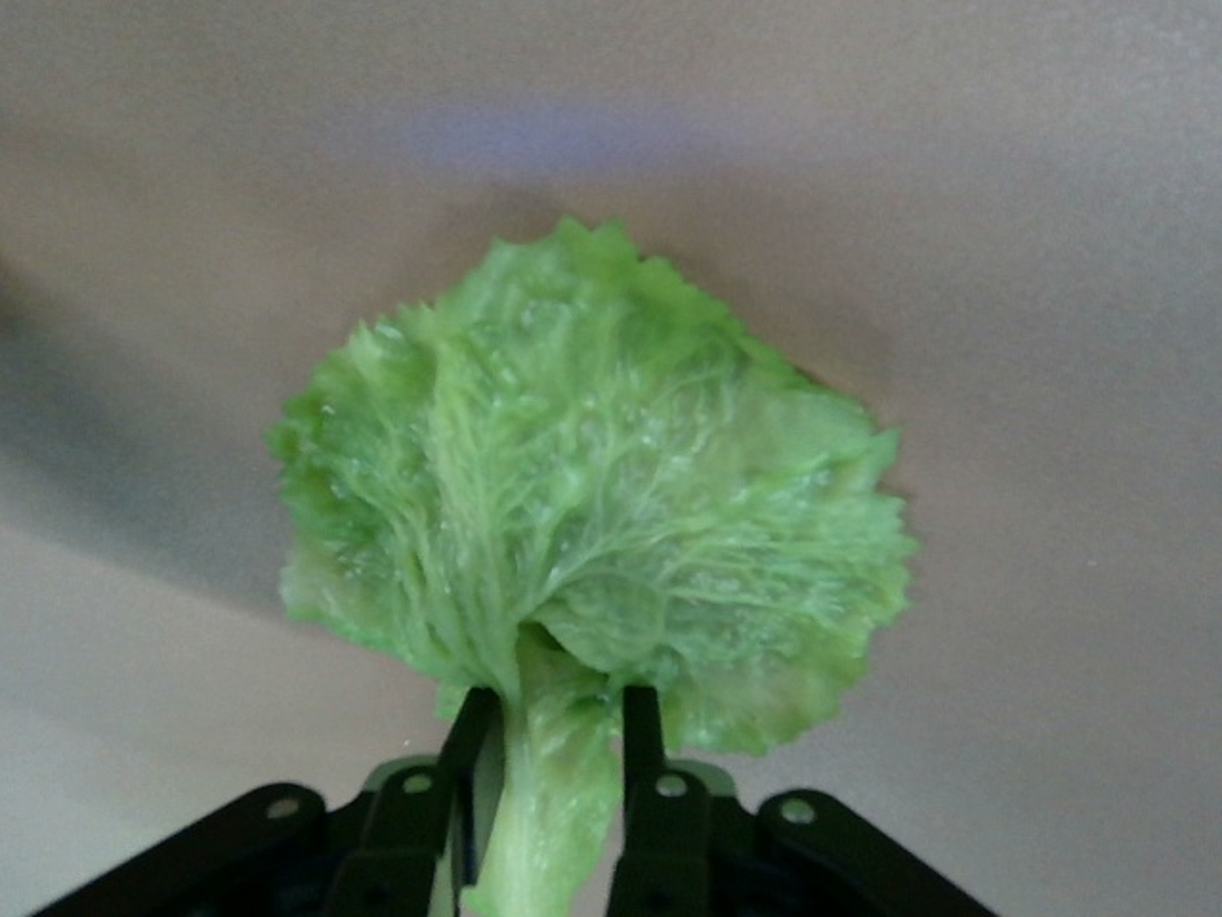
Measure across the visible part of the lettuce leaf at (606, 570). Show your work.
True size ≈ 10.4 cm
Endpoints: (407, 306), (743, 751)
Apparent size = √((743 - 407)² + (751 - 306)²) = 558 px
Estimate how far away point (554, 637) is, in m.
0.134
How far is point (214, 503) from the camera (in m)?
0.160
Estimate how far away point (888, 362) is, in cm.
11.8
